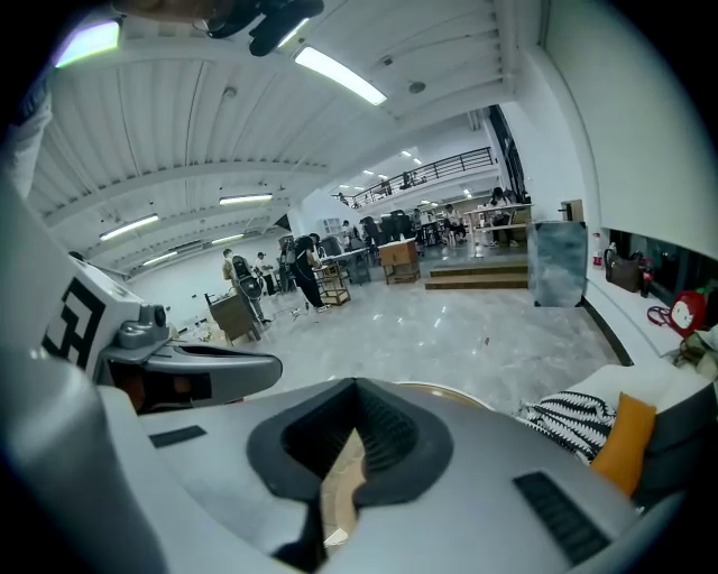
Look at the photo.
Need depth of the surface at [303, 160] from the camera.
About 254.8 cm from the camera.
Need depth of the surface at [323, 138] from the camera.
About 216.7 cm from the camera.
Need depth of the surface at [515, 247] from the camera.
About 235.9 cm from the camera.
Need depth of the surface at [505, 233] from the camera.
About 251.9 cm from the camera.
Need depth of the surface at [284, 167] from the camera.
About 250.8 cm from the camera.
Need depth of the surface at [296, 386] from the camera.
About 119.1 cm from the camera.
